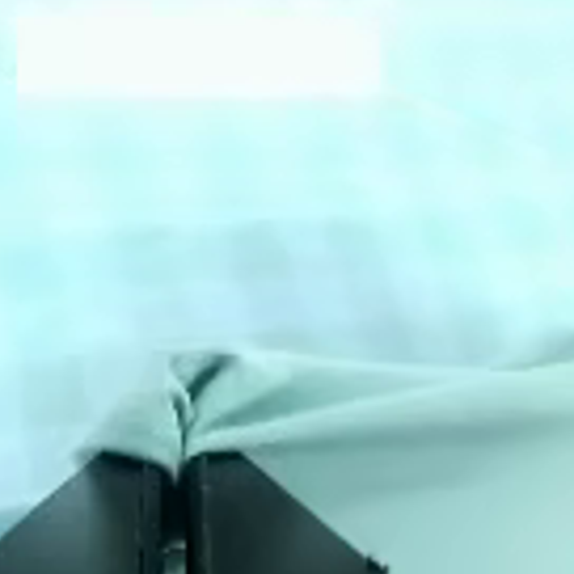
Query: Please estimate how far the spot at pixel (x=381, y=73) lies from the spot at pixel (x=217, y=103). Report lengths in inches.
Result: 5.7 inches
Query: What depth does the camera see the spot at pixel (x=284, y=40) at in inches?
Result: 28.8 inches
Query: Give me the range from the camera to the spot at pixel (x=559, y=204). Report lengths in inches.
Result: 31.1 inches
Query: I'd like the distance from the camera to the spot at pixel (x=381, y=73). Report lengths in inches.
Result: 30.0 inches
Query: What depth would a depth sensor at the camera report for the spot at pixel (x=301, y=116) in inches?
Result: 28.0 inches
